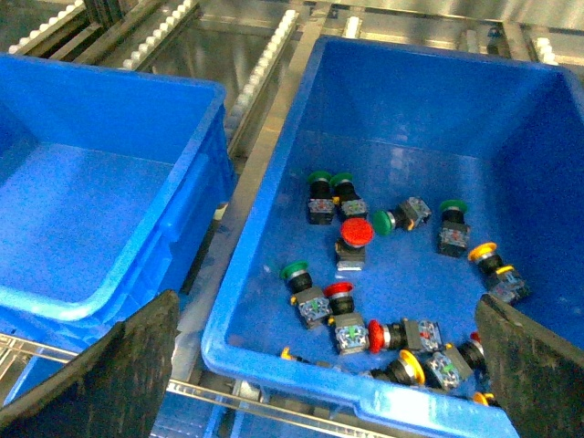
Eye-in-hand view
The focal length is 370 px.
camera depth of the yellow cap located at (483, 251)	48 centimetres
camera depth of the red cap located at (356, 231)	45 centimetres
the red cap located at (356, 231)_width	4 centimetres
